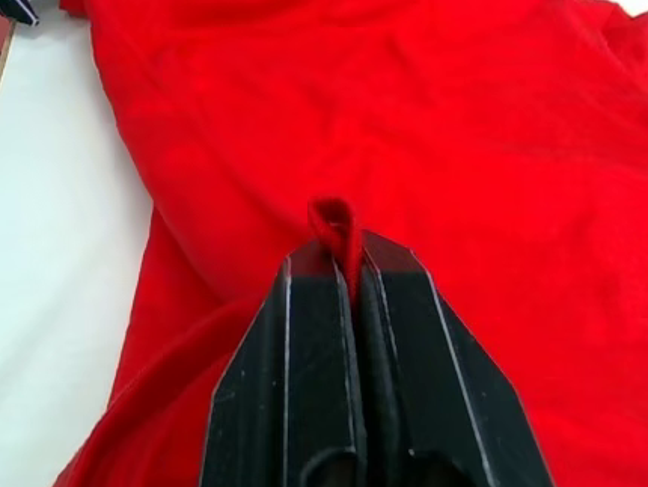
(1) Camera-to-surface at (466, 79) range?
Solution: About 29.0 cm.
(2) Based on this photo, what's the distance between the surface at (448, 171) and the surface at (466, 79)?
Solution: About 7.9 cm.
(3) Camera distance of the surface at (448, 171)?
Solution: About 23.5 cm.
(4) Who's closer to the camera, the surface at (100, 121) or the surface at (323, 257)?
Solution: The surface at (323, 257).
